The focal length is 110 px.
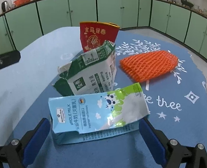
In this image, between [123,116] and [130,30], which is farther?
[130,30]

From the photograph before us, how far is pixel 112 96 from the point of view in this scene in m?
0.14

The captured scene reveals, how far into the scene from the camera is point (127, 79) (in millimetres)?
200

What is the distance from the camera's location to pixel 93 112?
126 mm

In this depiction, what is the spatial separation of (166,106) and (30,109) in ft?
0.71

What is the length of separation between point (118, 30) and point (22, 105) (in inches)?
8.56

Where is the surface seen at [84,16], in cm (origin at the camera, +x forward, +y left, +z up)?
(144.3, 26.2, 101.6)

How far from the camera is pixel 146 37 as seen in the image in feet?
1.20

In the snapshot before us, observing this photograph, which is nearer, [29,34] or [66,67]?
[66,67]

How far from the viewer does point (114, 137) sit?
12.3 centimetres

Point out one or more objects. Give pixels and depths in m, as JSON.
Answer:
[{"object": "light-blue whole-milk carton", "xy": [94, 113], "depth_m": 0.126}]

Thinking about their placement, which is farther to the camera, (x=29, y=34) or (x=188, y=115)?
(x=29, y=34)

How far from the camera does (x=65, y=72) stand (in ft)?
0.40

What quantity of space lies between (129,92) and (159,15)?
8.270ft

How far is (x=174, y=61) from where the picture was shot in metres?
0.21

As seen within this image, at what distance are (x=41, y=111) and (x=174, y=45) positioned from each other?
44.8 centimetres

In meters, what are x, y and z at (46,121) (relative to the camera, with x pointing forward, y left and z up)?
(0.099, 0.058, -0.038)

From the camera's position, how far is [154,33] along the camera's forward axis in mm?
1957
